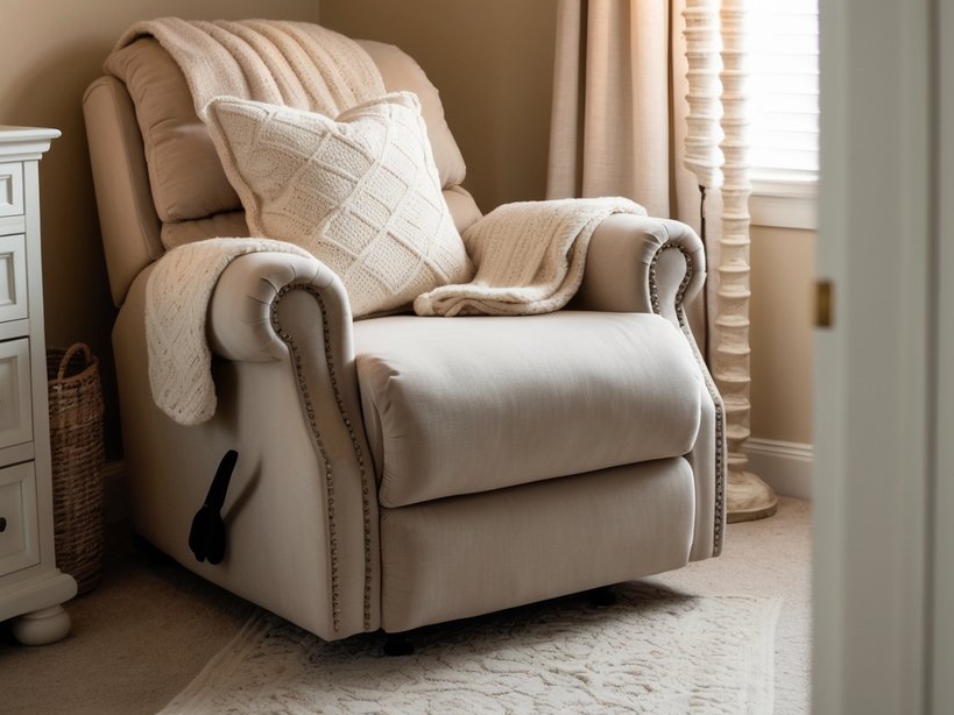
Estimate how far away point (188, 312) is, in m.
2.465
